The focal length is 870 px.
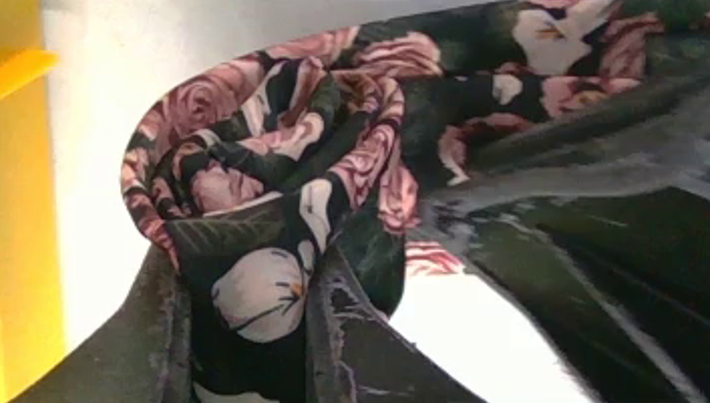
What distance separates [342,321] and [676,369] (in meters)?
0.06

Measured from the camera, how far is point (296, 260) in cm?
11.7

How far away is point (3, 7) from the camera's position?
0.17m

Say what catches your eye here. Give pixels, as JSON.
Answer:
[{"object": "loose coil", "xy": [282, 125]}]

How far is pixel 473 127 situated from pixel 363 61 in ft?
0.08

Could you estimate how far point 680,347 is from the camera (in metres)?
0.14

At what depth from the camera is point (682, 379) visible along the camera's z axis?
0.444ft

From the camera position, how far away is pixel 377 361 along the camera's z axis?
93 millimetres

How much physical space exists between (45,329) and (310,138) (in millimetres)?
124

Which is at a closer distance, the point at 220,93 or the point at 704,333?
the point at 704,333

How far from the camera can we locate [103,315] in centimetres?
23.2

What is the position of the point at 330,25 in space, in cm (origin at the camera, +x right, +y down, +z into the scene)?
(-0.6, -3.8, 18.4)

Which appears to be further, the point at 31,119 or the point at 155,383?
the point at 31,119

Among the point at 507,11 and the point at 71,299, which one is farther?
the point at 71,299

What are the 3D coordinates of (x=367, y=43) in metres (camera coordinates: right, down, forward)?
(0.002, -0.029, 0.160)

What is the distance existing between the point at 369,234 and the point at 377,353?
0.04 m

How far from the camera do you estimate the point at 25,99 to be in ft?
0.61

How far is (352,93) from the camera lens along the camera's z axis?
15.2 cm
